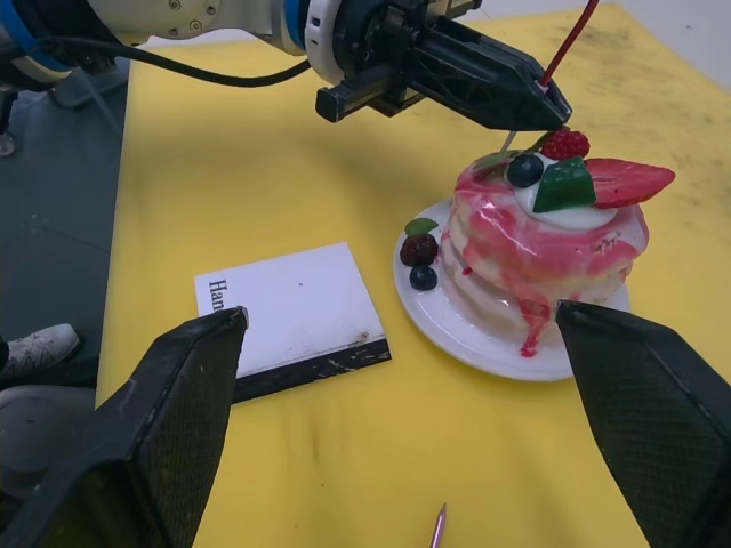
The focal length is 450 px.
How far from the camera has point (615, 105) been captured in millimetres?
365

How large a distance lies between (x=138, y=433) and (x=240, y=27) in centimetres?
24.5

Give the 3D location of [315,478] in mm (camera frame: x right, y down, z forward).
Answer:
(-20, 84, 179)

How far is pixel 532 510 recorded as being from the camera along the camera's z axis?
17.5 centimetres

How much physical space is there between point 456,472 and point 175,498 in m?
0.144

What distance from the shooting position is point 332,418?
0.639 feet

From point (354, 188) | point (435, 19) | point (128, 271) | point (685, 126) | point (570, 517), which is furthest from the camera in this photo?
point (685, 126)

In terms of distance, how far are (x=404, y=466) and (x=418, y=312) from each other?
0.232ft

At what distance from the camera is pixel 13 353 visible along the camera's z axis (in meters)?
0.904

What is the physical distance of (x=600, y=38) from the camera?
0.442 metres

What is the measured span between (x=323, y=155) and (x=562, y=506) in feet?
0.800

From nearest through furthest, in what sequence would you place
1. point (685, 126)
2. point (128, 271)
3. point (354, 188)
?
point (128, 271), point (354, 188), point (685, 126)

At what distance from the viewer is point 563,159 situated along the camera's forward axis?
183mm

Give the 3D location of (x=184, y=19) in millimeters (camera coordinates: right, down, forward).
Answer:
(-97, -134, 234)

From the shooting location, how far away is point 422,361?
0.215 meters

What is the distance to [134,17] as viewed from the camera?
228 mm

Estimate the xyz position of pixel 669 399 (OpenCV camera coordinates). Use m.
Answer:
(0.046, 0.019, 0.066)

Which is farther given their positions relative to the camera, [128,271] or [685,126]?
[685,126]

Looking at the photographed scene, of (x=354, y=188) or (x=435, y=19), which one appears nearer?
(x=435, y=19)

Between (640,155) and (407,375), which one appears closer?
(407,375)

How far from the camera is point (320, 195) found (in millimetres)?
283

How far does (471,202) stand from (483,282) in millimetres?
36

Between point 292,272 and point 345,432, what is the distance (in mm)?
89
